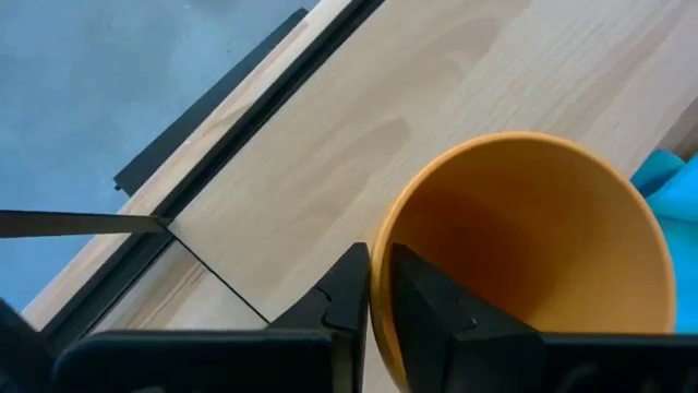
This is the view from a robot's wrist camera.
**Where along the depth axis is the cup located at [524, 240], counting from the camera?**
13.8 cm

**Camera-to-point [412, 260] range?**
9.1 cm

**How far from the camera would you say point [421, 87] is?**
22.3 cm

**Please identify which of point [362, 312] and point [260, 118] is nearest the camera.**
point [362, 312]

